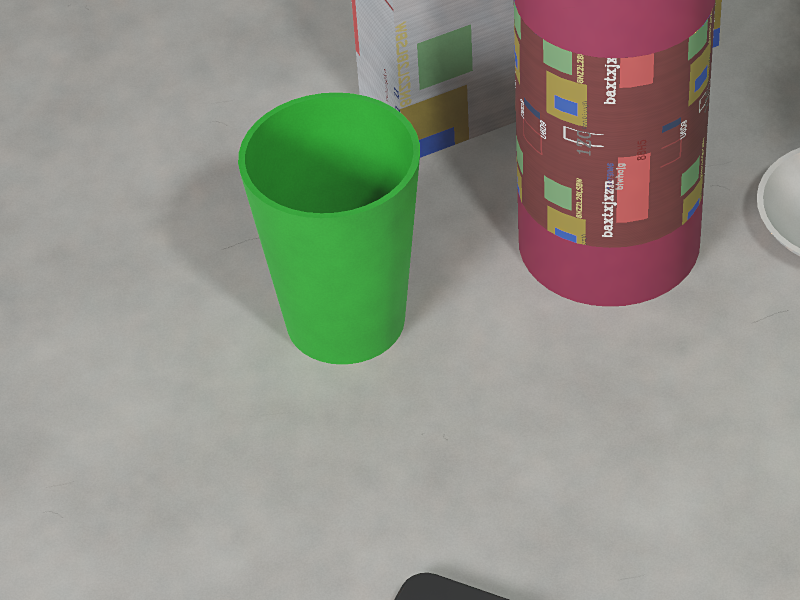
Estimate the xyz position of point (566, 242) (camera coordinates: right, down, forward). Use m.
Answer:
(0.077, -0.027, 1.081)

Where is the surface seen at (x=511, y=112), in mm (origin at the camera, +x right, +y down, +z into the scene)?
(57, -95, 1188)

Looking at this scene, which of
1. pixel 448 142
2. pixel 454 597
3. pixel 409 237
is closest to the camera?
pixel 454 597

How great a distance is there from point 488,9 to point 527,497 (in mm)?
250

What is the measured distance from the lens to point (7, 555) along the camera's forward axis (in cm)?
102.1

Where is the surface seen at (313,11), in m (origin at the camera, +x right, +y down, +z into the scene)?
(-0.047, -0.156, 1.263)

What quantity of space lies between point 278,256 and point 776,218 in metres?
0.252

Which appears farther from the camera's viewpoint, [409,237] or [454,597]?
[409,237]

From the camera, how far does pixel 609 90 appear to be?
1004 millimetres

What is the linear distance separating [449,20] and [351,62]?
0.391 ft

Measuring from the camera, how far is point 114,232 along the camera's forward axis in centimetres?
115.5

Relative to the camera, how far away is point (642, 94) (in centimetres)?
100.7

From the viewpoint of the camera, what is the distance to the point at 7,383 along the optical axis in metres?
1.090

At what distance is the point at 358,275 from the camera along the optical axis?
3.397ft

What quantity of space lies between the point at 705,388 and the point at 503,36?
0.209 m

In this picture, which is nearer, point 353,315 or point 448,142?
point 353,315

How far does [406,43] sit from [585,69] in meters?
0.147

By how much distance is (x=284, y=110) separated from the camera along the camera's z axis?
105.0cm

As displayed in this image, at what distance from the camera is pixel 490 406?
3.496 ft

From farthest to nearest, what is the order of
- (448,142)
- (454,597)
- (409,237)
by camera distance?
1. (448,142)
2. (409,237)
3. (454,597)

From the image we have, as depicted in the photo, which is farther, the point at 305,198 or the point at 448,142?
the point at 448,142

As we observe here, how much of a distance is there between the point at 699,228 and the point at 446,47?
15.1cm

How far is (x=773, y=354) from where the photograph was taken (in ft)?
3.538
